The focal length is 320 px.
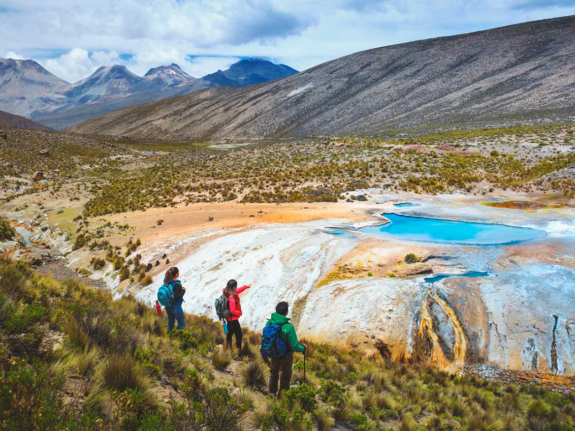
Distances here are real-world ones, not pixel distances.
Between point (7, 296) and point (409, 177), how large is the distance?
2946cm

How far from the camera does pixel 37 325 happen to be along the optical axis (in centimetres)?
505

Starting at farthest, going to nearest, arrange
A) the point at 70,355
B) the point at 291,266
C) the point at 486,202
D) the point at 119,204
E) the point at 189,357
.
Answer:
1. the point at 119,204
2. the point at 486,202
3. the point at 291,266
4. the point at 189,357
5. the point at 70,355

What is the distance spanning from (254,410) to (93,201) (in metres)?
29.3

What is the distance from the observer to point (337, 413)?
5.55 metres

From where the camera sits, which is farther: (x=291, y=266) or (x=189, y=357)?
(x=291, y=266)

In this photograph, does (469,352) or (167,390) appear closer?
(167,390)

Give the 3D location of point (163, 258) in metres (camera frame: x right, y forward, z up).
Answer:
(-6.02, 15.56, -2.07)

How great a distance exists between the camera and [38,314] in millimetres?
5264

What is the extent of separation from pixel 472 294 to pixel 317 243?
21.6 ft

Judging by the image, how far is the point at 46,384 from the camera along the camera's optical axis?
11.2 feet

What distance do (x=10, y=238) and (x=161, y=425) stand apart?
2196cm

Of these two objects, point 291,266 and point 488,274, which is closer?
point 488,274

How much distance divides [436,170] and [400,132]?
4087cm

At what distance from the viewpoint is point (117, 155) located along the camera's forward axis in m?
67.3

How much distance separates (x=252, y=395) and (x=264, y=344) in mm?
1000

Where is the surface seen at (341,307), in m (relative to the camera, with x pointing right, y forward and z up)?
(1.78, 10.55, -3.04)

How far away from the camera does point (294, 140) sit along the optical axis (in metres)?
76.8

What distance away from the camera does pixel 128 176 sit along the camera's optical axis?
140 ft

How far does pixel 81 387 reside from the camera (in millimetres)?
4109

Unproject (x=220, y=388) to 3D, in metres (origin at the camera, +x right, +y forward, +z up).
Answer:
(-0.96, 4.60, -2.50)

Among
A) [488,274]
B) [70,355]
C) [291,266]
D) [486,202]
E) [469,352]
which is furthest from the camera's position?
[486,202]

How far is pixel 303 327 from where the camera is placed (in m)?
10.3
